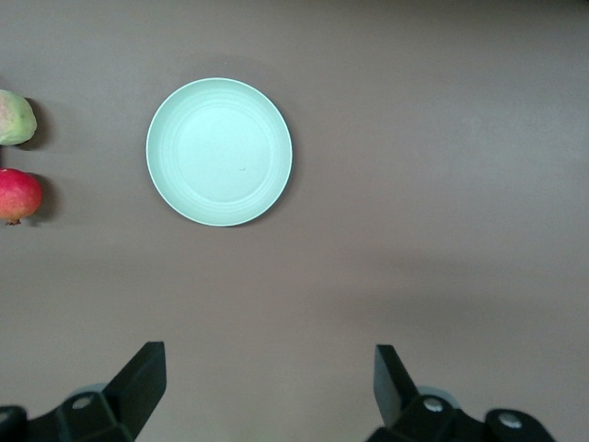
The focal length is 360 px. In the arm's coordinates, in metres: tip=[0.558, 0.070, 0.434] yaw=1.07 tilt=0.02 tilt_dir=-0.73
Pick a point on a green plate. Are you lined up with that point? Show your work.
Green plate: pixel (219, 152)
Spot straight below the gripper: (289, 223)
Offset right in the picture ≈ -0.109 m
Offset up in the picture ≈ 0.115 m
Picture right, in the arm's axes = (cos(yaw), sin(yaw)) = (cos(1.07), sin(1.07)) = (0.480, 0.877)
Picture up, in the arm's axes = (-sin(yaw), cos(yaw)) = (-0.877, 0.480)
Move = offset right * picture right + offset up * picture up = -0.109 * (0.480, 0.877) + 0.115 * (-0.877, 0.480) = (-0.153, -0.040) m
Target = tip + move = (0.558, 0.070) + (-0.153, -0.040) = (0.405, 0.030) m
Distance to move = sqrt((-0.153)^2 + (-0.040)^2) = 0.158 m
Lined up (within 0.02 m)? 0.158 >= 0.02, so no
